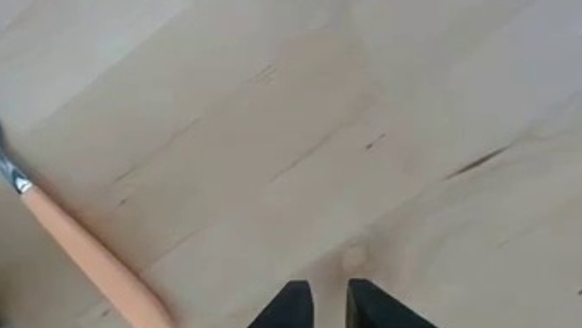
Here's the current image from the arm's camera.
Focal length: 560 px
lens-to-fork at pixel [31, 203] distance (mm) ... 282
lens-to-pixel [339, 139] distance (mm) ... 279
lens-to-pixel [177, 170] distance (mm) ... 284
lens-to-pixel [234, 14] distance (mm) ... 273
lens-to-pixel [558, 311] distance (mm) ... 287
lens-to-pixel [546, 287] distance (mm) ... 286
